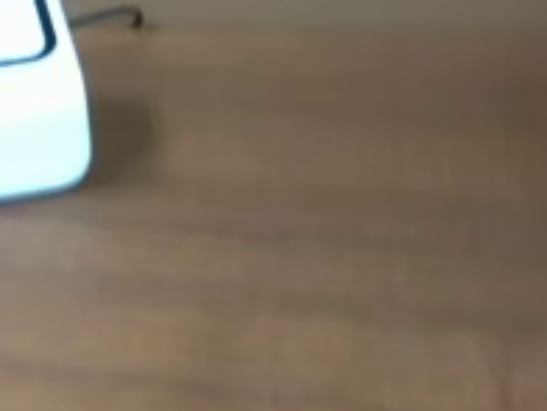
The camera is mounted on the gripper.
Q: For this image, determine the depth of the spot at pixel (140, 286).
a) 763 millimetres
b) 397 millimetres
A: b) 397 millimetres
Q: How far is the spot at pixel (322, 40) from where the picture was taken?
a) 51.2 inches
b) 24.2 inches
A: b) 24.2 inches
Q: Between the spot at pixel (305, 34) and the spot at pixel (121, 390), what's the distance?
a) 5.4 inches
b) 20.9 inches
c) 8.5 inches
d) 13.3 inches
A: d) 13.3 inches
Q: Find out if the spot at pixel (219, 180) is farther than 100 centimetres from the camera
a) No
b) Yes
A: a) No
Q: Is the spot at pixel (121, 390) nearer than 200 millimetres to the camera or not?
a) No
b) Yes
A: a) No
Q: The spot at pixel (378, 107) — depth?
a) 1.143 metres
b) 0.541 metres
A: b) 0.541 metres
